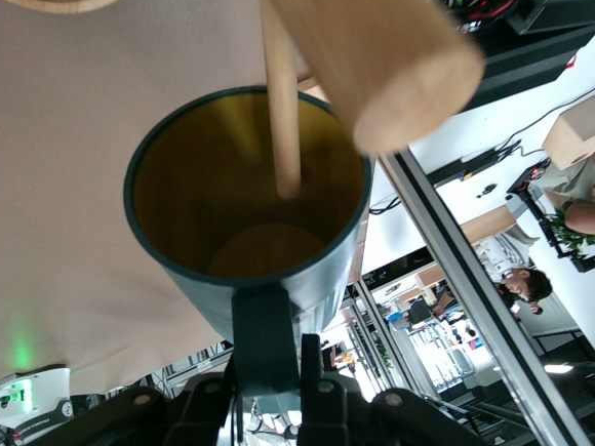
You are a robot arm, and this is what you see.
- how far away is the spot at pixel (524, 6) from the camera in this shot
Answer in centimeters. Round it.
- 49cm
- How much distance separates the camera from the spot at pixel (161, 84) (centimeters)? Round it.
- 41cm
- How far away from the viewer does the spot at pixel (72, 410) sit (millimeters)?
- 1074mm
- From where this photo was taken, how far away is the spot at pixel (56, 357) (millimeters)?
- 1010mm
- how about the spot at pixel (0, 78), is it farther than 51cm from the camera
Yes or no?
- No
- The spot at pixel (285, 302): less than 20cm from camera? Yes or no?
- Yes
